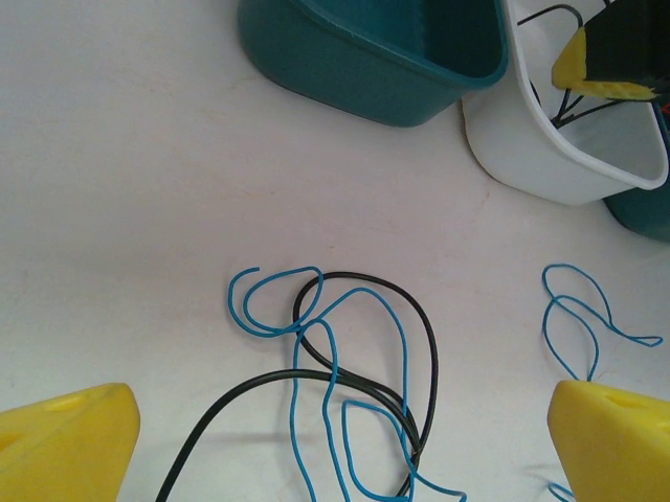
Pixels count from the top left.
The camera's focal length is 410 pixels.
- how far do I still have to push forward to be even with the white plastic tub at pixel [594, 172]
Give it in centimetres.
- ~19.7cm
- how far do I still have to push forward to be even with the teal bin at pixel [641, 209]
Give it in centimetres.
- ~26.2cm
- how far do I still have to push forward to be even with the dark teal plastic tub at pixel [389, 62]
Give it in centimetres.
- ~15.6cm
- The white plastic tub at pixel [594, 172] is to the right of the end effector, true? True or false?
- True
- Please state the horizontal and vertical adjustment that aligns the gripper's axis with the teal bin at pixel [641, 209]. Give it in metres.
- Right: 0.258m; down: 0.048m
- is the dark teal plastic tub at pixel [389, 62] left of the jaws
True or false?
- False
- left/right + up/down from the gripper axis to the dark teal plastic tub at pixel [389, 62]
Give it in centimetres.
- Right: 2.4cm; up: 6.8cm
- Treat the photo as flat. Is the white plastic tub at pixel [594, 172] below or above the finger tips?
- Above
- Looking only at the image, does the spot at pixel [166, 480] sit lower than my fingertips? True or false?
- True
